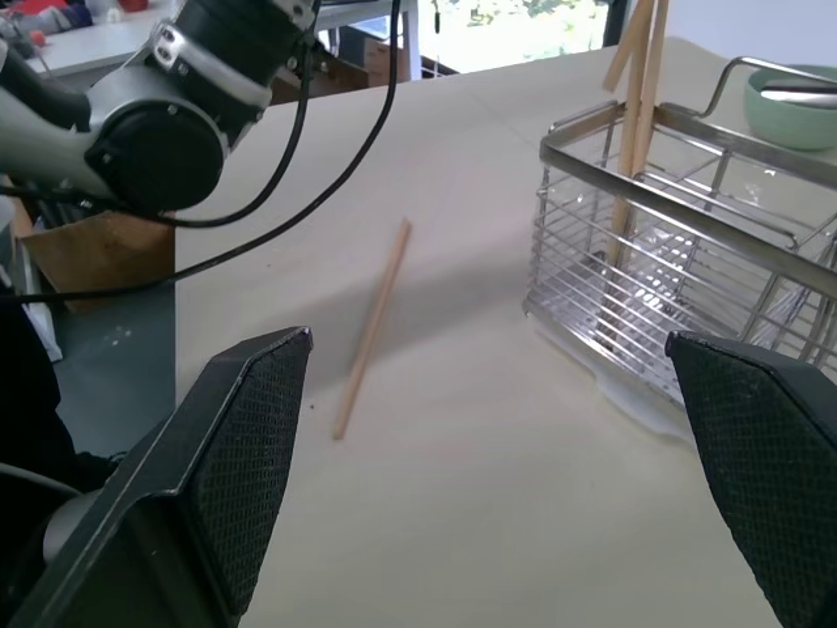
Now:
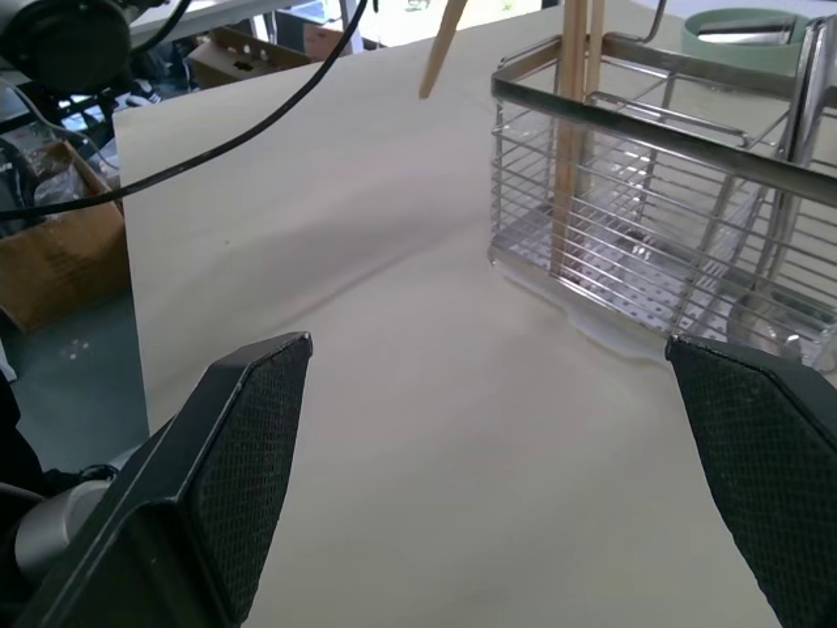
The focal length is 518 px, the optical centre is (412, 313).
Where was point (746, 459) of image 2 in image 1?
on the gripper
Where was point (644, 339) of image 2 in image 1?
[673, 417]
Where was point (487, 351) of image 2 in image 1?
[511, 408]
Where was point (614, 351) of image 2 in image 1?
[640, 423]
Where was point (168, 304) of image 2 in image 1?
[206, 323]
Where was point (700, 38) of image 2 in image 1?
[763, 95]
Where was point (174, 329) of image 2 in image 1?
[209, 349]
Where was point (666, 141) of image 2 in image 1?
[711, 230]
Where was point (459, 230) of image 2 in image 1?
[496, 277]
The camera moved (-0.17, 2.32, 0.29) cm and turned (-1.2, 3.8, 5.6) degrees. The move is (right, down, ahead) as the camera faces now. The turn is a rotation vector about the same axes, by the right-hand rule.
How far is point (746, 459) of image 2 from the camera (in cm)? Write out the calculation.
In image 1: it moves with the camera, so can't triangulate
Depth ≈ 7.6 cm
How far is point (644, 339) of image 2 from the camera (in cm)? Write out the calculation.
In image 1: (673, 417)
Lens distortion: small
With the camera's turn undone = (673, 417) rotated by (1.2, -3.8, -5.6) degrees = (638, 379)
Disparity in y = 379 - 339 = 40 px
Pixels from centre = 379 - 313 = 66 px
Depth = (focal length · move down - pixels from centre · move ahead) / disparity = (518 · 2.32 - 66 · 0.29) / 40 = (1201.76 - 19.14) / 40 = 1182.62 / 40 = 29.6 cm
